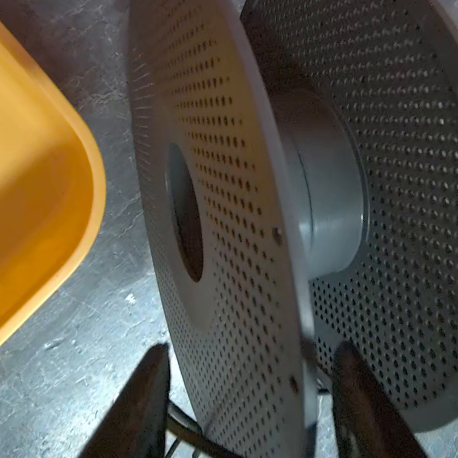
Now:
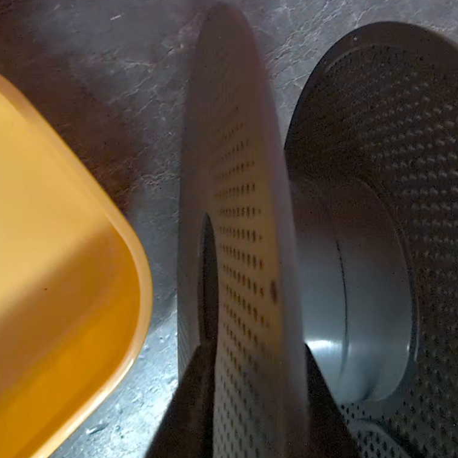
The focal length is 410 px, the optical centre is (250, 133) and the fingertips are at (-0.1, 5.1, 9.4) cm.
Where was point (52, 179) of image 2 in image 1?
out of view
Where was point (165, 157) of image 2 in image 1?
[113, 77]
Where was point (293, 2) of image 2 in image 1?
out of view
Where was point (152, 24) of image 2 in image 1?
out of view
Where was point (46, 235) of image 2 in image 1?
out of view
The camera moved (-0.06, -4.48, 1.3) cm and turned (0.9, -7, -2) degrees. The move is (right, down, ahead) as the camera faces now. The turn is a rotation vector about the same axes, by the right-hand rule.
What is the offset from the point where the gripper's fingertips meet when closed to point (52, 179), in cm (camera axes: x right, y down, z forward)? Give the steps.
Match in image 1: out of view, so can't triangulate
Estimated depth ≈ 22.9 cm
Right of the camera ≈ -11.1 cm
Down from the camera ≈ 2.4 cm
Offset = (right, down, depth) - fingertips = (-11.1, 2.4, 22.9) - (-0.1, 5.1, 9.4) = (-11.0, -2.7, 13.5) cm
If I closed now, would that point be between the fingertips? no
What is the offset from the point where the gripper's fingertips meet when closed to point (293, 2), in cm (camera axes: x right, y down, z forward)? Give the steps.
Match in image 1: out of view, so can't triangulate
Estimated depth ≈ 27.6 cm
Right of the camera ≈ 2.9 cm
Down from the camera ≈ -8.3 cm
Offset = (right, down, depth) - fingertips = (2.9, -8.3, 27.6) - (-0.1, 5.1, 9.4) = (3.0, -13.4, 18.2) cm
If I closed now, would that point be between the fingertips? no
